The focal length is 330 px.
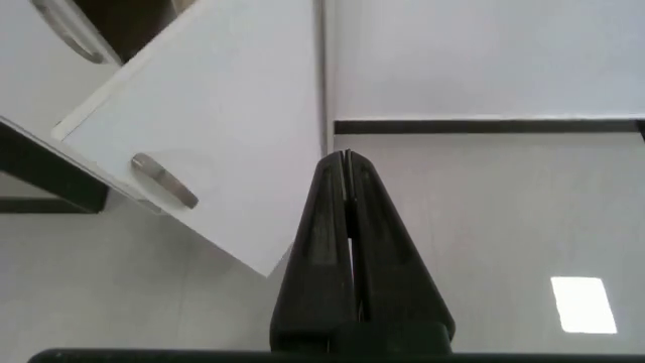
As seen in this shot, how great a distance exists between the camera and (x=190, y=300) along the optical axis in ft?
3.168

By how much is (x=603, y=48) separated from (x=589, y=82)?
126 millimetres

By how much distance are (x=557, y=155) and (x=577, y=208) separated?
174mm

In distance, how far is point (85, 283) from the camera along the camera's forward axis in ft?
3.292

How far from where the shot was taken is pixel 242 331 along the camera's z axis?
0.928m

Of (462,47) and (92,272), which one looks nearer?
(462,47)

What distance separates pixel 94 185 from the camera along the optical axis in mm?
1060

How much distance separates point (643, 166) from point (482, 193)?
0.505 meters

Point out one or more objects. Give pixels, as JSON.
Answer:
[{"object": "door", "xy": [211, 131]}]

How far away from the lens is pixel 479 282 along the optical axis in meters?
0.931

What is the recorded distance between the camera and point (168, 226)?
3.456 ft

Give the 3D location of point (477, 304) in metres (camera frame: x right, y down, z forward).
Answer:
(0.433, 0.343, 0.911)

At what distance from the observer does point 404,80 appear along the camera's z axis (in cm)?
92.1

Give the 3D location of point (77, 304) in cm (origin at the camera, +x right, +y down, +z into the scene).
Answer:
(-73.5, 37.2, 98.3)

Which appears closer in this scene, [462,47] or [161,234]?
[462,47]

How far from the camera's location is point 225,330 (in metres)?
0.932

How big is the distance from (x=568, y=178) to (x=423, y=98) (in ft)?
1.721
